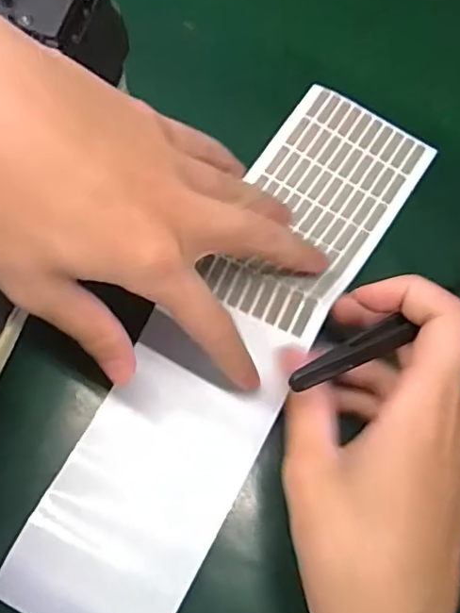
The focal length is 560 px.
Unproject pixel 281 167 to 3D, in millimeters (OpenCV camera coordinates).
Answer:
(28, -76, 327)

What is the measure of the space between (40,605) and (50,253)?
173 mm

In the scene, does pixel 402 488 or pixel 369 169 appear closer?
pixel 402 488

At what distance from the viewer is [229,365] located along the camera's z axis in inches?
9.60

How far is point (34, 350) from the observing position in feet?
0.94

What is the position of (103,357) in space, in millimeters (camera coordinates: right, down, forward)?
(-53, 22, 228)

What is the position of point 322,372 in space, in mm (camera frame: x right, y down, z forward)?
(37, 28, 226)

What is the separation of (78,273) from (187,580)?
0.15m

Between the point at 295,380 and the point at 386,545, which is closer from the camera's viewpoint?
the point at 386,545

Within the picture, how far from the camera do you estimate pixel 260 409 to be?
27.0 centimetres

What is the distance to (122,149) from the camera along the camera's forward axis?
0.19 m

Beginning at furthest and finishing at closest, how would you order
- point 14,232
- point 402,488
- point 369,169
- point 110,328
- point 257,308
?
point 369,169
point 257,308
point 110,328
point 402,488
point 14,232

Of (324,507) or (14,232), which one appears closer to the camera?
(14,232)

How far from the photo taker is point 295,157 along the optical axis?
33.1 centimetres

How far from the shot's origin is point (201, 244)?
224 millimetres

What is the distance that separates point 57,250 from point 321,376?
11.3cm

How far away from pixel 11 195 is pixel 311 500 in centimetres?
14.9

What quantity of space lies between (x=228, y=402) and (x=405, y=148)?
18.0 centimetres

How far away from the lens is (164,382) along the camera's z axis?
0.28 metres

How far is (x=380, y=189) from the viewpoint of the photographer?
32.8cm

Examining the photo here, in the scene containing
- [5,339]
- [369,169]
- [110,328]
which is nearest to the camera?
[110,328]

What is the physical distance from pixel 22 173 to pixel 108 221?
3.0 centimetres

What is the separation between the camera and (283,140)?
1.092 feet
